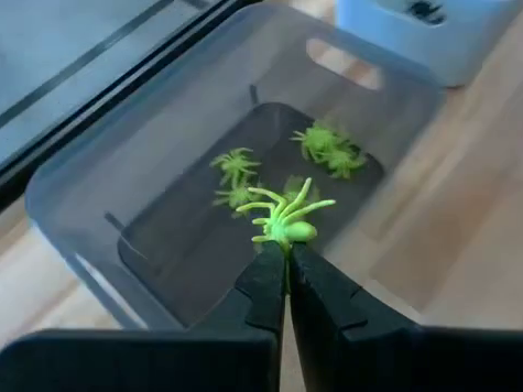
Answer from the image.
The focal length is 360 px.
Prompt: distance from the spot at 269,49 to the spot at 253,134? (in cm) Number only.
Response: 6.4

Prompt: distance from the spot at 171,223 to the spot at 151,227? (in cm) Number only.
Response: 1.5

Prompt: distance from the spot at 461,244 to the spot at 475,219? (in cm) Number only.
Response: 2.2

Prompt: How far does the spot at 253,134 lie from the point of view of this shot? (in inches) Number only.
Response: 11.1

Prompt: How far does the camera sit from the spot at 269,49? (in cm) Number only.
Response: 25.9

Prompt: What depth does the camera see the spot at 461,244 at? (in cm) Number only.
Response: 23.0

